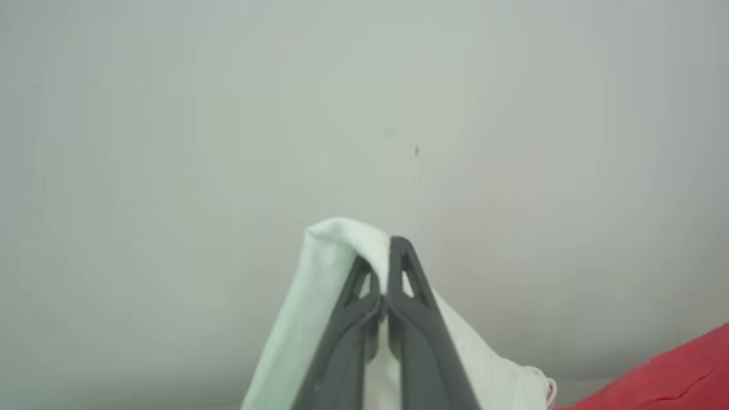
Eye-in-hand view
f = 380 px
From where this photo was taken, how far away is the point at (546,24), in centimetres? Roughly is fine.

40

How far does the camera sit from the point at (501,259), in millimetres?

484

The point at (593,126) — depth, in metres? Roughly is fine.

0.44

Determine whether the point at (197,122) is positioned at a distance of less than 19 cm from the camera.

no

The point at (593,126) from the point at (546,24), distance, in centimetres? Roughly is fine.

13

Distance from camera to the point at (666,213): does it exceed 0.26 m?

yes

